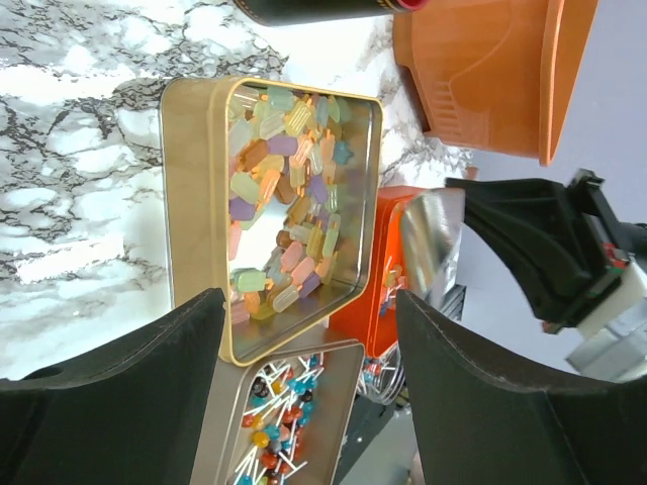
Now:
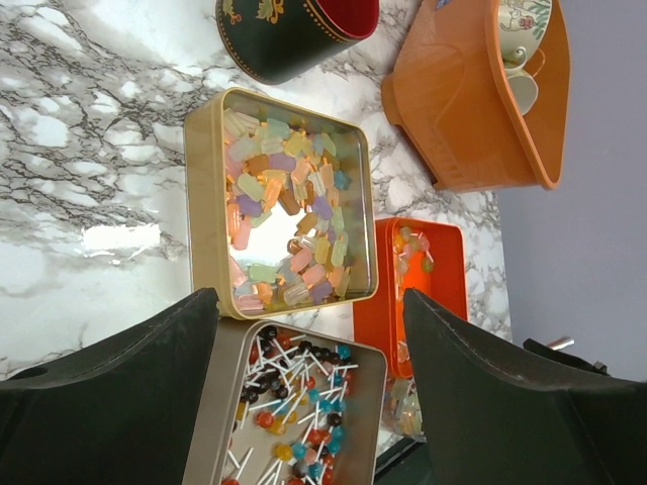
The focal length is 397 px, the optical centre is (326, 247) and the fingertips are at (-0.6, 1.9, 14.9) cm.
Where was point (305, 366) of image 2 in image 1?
[288, 365]
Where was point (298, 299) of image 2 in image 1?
[287, 304]
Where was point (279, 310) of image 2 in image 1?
[267, 319]
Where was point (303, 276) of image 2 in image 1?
[292, 274]
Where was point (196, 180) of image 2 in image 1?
[177, 181]
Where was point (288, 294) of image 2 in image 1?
[277, 300]
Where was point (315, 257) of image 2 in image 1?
[306, 250]
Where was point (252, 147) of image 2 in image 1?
[249, 133]
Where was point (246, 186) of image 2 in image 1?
[240, 188]
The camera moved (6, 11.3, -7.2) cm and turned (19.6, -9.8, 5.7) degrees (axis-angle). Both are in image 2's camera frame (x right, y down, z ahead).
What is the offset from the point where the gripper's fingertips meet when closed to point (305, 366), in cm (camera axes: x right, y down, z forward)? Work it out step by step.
Match in image 1: (288, 365)
Lens distortion: small
Corrected for the turn = (288, 365) rotated by (-19.6, 9.8, -5.7) degrees = (378, 538)
Disparity in y = 538 − 366 = 172 px
Pixels from centre = 538 − 247 = 291 px
Depth = (focal length × move down − pixels from centre × move ahead) ÷ disparity = (397 × 11.3 − 291 × (-7.2)) ÷ 172 = (4486.1 − (-2095.2)) ÷ 172 = 6581.3 ÷ 172 = 38.3 cm
Right of the camera = (x − centre x) × depth ÷ focal length = (305 − 326) × 38.3 ÷ 397 = -2.0 cm
Down from the camera = (y − centre y) × depth ÷ focal length = (366 − 247) × 38.3 ÷ 397 = 11.5 cm
From the fingertips = (right, down, depth) − fingertips = (-2.0, 11.5, 38.3) − (-0.6, 1.9, 14.9) = (-1.4, 9.6, 23.4) cm
Between the fingers? no
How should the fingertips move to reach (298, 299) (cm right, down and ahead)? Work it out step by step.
Match in image 1: (287, 304)
Lens distortion: small
Corrected for the turn = (287, 304) rotated by (-19.6, 9.8, -5.7) degrees = (369, 457)
Disparity in y = 457 − 299 = 158 px
Pixels from centre = 457 − 247 = 210 px
Depth = (focal length × move down − pixels from centre × move ahead) ÷ disparity = (397 × 11.3 − 210 × (-7.2)) ÷ 158 = (4486.1 − (-1512)) ÷ 158 = 5998.1 ÷ 158 = 38.0 cm
Right of the camera = (x − centre x) × depth ÷ focal length = (298 − 326) × 38.0 ÷ 397 = -2.7 cm
Down from the camera = (y − centre y) × depth ÷ focal length = (299 − 247) × 38.0 ÷ 397 = 5.0 cm
From the fingertips = (right, down, depth) − fingertips = (-2.7, 5.0, 38.0) − (-0.6, 1.9, 14.9) = (-2.1, 3.1, 23.1) cm
Between the fingers? no
